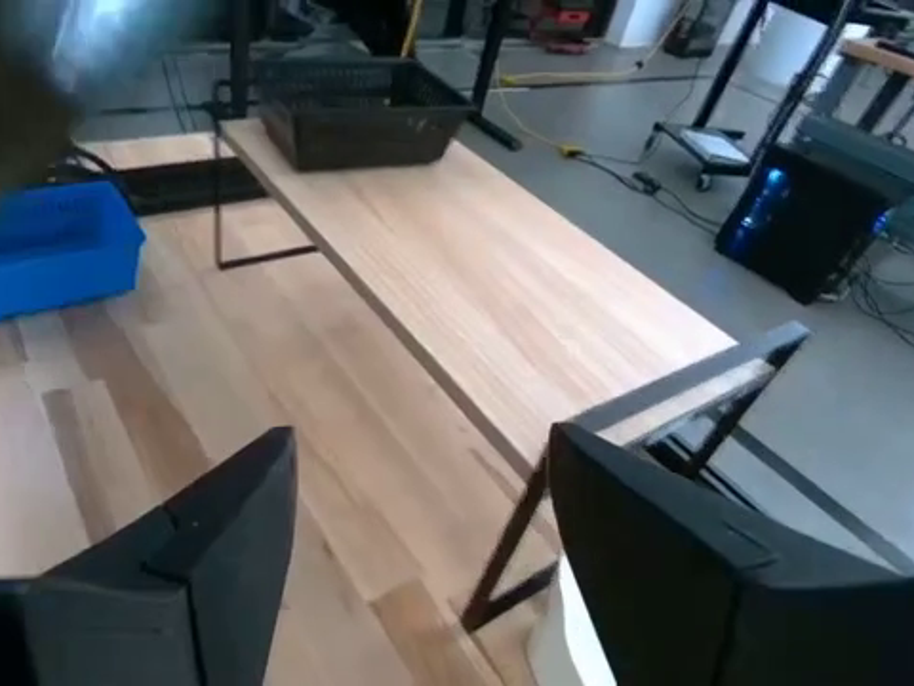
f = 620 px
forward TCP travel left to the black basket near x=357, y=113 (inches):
15
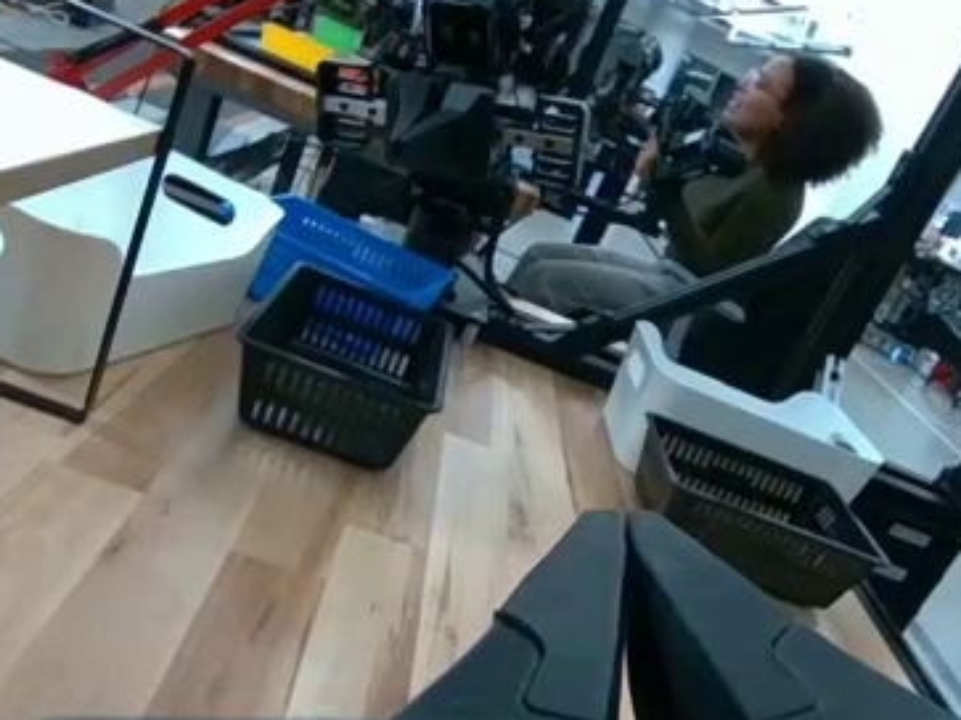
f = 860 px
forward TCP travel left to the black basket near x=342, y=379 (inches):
13
